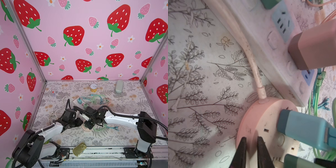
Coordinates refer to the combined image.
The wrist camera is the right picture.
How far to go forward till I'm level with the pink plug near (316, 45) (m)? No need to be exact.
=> About 0.04 metres
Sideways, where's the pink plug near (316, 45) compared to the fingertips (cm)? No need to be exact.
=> Right 7 centimetres
